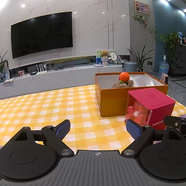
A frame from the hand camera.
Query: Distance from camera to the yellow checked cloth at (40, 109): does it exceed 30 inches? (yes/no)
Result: no
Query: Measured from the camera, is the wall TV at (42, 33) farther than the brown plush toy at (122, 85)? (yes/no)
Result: yes
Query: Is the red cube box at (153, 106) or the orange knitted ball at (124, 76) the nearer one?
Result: Pretty sure it's the red cube box.
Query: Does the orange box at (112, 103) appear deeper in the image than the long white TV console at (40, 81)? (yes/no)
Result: no
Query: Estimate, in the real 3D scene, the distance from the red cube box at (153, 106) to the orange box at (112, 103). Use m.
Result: My estimate is 0.158 meters.
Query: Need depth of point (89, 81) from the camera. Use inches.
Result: Roughly 74.6 inches from the viewpoint.
